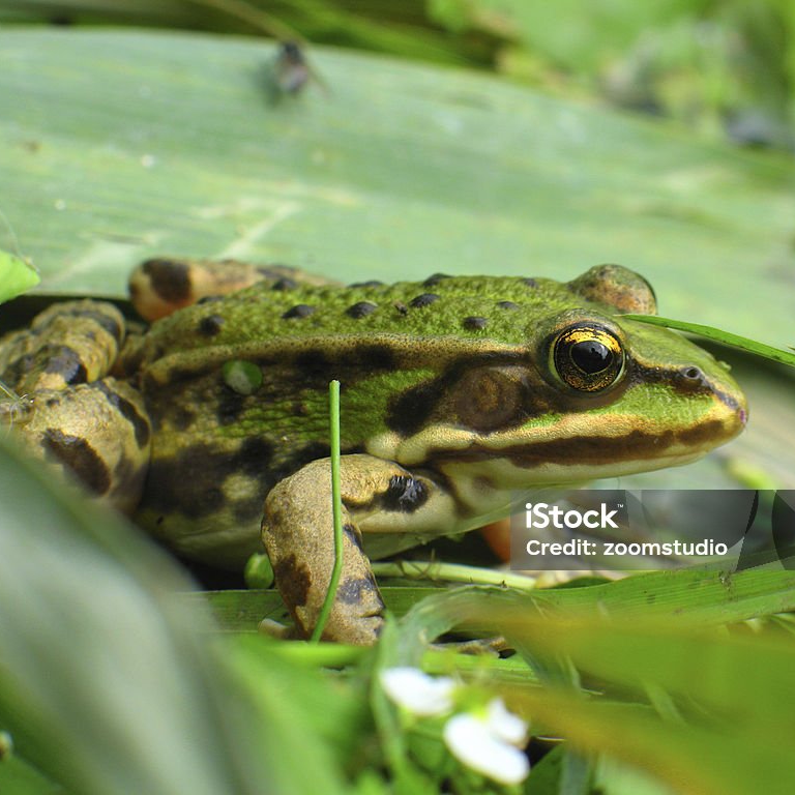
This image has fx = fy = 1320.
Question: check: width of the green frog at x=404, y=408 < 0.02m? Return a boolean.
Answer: False

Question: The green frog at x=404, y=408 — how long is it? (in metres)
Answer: I'd say 0.068m.

